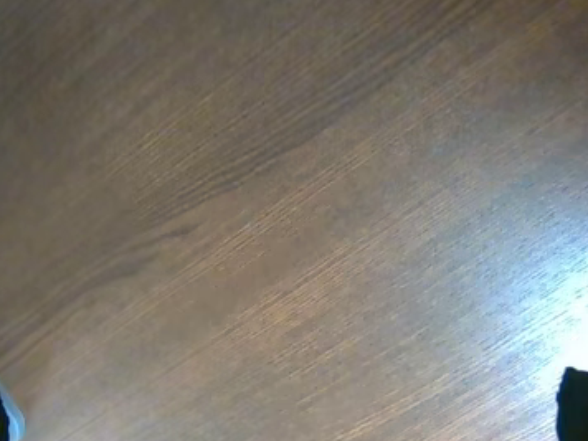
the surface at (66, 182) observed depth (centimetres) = 37.8
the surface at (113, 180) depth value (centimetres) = 37.5
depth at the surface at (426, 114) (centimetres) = 35.2
